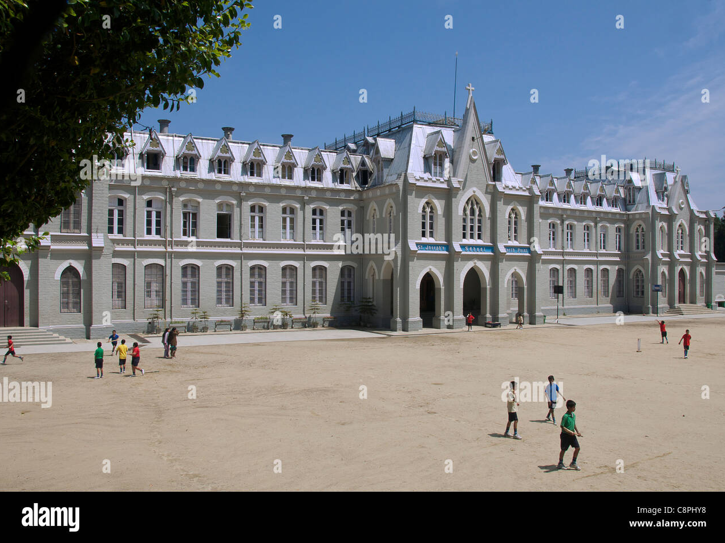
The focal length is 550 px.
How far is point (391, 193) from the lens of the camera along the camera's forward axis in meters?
38.0

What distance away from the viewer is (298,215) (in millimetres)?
39106

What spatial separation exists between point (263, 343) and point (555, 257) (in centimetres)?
3059

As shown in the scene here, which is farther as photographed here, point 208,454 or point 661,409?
point 661,409

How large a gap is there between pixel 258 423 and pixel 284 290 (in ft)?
80.8

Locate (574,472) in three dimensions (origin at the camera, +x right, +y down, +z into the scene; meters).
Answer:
(4.27, 4.04, 11.00)

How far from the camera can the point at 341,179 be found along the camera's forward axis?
136 feet

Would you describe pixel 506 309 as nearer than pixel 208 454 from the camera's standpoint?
No

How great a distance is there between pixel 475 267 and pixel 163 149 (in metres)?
22.9

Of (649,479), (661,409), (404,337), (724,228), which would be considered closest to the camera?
(649,479)

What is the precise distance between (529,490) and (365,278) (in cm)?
3143

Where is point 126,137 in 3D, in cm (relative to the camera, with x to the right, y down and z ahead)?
(-1502, -853, 3485)

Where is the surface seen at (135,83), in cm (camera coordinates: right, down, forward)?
(-341, -282, 822)

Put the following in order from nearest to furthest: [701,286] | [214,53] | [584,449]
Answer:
[214,53] → [584,449] → [701,286]

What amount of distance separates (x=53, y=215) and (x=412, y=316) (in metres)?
29.4

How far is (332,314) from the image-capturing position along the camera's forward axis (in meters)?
40.2

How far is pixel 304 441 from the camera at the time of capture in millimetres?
12840

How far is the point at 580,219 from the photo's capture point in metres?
52.2

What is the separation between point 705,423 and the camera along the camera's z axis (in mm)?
14772

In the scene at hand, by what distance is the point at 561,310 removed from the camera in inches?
1974

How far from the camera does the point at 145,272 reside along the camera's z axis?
34317 millimetres
